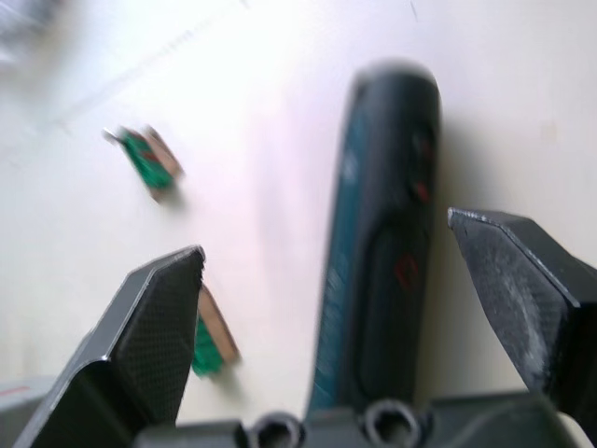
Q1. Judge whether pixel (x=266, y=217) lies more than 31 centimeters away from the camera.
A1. nope

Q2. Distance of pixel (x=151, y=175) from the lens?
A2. Maybe 23.2 centimeters.

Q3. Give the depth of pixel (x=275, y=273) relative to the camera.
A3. That's 19.1 centimeters.

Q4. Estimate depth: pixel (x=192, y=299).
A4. Looks like 9.5 centimeters.

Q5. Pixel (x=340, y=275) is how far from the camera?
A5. 13.9 centimeters from the camera.

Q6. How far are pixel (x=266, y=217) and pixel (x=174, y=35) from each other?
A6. Straight line: 16.7 centimeters.

